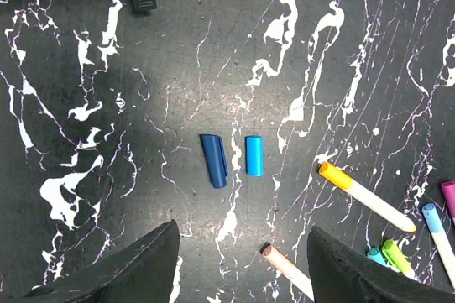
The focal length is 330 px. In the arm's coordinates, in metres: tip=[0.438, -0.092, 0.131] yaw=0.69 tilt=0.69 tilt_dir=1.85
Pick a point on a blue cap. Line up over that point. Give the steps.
Blue cap: pixel (212, 143)
Going straight down, the gripper lands at: (198, 177)
Offset right in the image ~ 0.009 m
Offset up in the image ~ 0.027 m
Image right, in the arm's axes = (cos(yaw), sin(yaw)) = (cos(0.69), sin(0.69)) = (0.771, 0.637)
Image up, in the arm's axes = (-sin(yaw), cos(yaw)) = (-0.637, 0.771)
Move = offset right * image right + offset up * image up = 0.009 * (0.771, 0.637) + 0.027 * (-0.637, 0.771) = (-0.010, 0.027) m
Target = tip + move = (0.438, -0.092) + (-0.010, 0.027) = (0.428, -0.065) m
Distance to move = sqrt((-0.010)**2 + 0.027**2) = 0.029 m
Lined up already (within 0.02 m)? 0.029 >= 0.02, so no
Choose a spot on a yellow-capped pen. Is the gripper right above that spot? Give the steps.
Yellow-capped pen: pixel (330, 172)
Going straight down, the gripper lands at: (198, 177)
Offset right in the image ~ 0.109 m
Offset up in the image ~ -0.001 m
Image right, in the arm's axes = (cos(yaw), sin(yaw)) = (cos(0.69), sin(0.69)) = (0.771, 0.637)
Image up, in the arm's axes = (-sin(yaw), cos(yaw)) = (-0.637, 0.771)
Move = offset right * image right + offset up * image up = 0.109 * (0.771, 0.637) + (-0.001) * (-0.637, 0.771) = (0.085, 0.069) m
Target = tip + move = (0.438, -0.092) + (0.085, 0.069) = (0.523, -0.023) m
Distance to move = sqrt(0.085**2 + 0.069**2) = 0.109 m
Lined up (within 0.02 m)? 0.109 >= 0.02, so no
